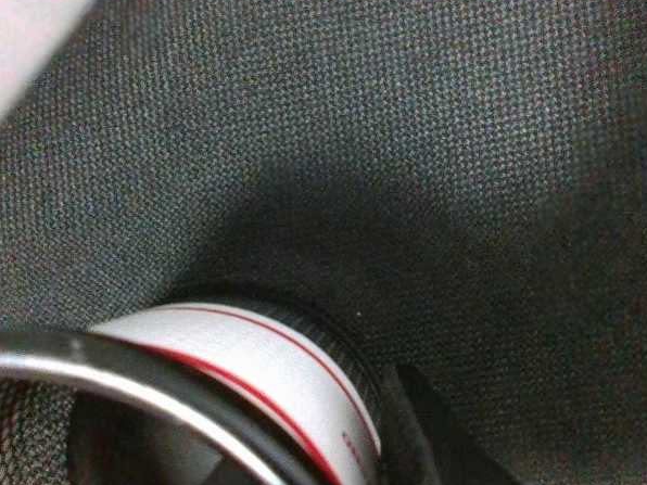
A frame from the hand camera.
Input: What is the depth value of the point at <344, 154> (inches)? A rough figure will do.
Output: Roughly 6 inches from the viewpoint.
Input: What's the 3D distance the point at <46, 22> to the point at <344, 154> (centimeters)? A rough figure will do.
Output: Close to 8 centimeters.
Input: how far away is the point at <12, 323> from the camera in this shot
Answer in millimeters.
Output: Its depth is about 177 millimeters.
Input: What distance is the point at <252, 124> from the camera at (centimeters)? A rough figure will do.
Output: Its depth is about 17 centimeters.
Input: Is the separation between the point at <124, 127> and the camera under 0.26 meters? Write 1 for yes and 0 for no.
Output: 1
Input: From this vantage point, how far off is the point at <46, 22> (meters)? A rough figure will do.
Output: 0.17 meters or so.
